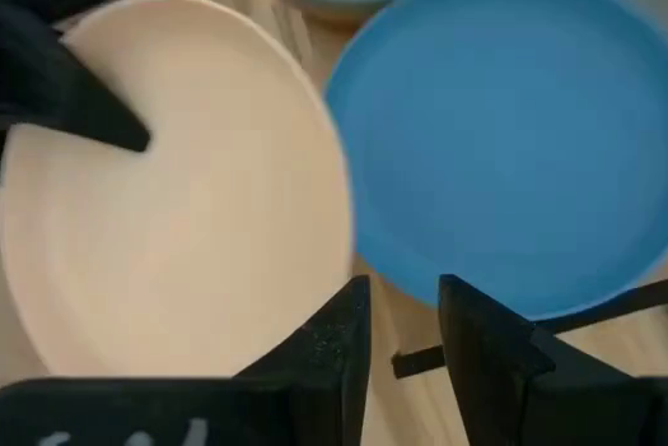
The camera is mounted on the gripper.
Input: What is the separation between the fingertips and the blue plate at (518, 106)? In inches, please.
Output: Roughly 6.8 inches.
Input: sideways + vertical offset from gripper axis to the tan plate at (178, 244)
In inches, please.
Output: The in-plane displacement from the gripper axis to the tan plate at (178, 244) amounts to 4.1 inches to the left and 1.0 inches down.
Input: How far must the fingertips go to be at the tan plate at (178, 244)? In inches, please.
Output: Distance is 5.5 inches.
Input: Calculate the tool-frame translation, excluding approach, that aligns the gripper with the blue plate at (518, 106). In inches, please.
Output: Move 2.9 inches to the right and 1.3 inches up.
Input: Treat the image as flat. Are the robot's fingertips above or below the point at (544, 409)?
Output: In the image, the robot's fingertips are above the point at (544, 409).
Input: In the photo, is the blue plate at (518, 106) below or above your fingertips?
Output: In the photo, the blue plate at (518, 106) is above the fingertips.
